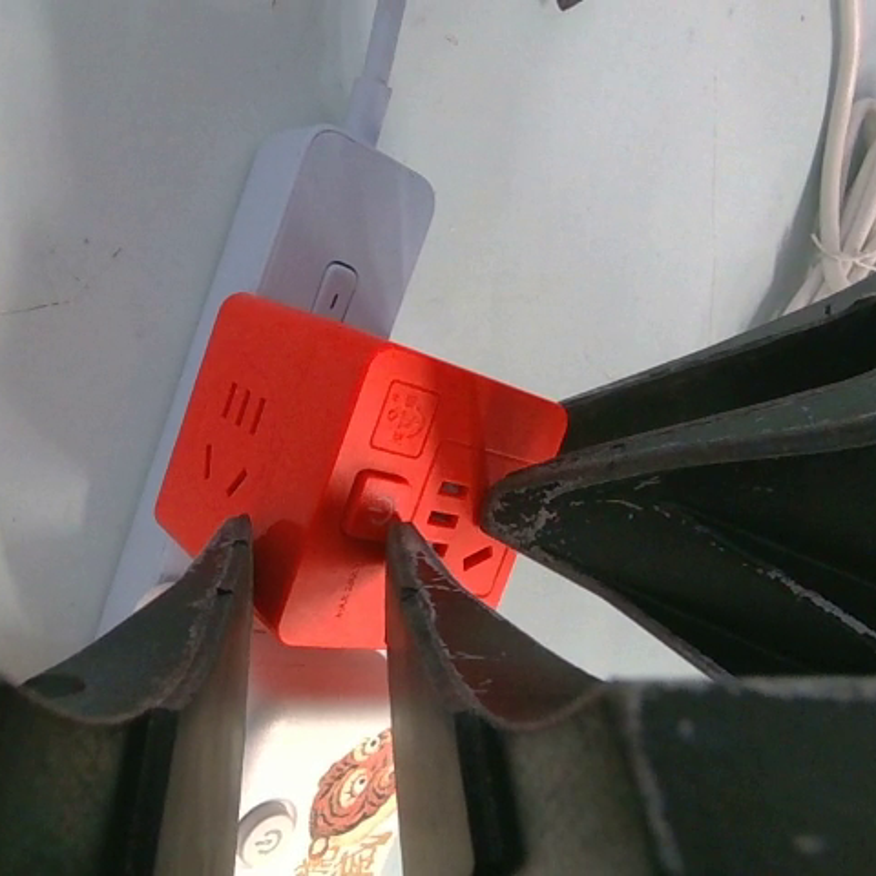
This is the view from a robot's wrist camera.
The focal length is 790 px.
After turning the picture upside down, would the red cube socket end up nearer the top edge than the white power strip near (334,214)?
yes
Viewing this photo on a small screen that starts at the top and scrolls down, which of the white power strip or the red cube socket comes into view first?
the white power strip
